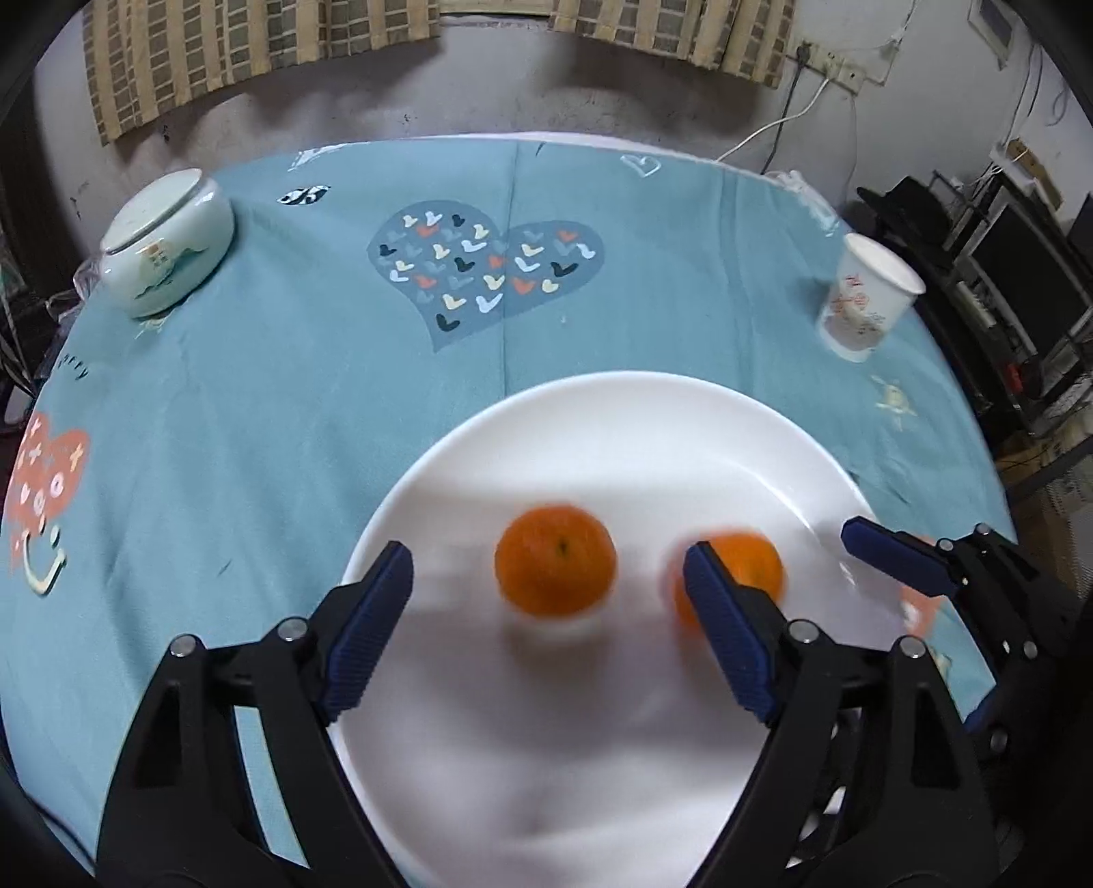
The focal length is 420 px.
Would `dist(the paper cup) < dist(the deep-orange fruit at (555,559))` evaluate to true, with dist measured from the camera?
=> No
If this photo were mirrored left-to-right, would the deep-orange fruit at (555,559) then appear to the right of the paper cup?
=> Yes
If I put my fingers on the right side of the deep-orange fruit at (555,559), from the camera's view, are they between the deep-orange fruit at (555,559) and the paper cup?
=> Yes
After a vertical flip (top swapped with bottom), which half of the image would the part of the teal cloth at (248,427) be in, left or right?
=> Left
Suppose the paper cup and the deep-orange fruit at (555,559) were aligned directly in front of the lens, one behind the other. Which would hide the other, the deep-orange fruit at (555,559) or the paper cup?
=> The deep-orange fruit
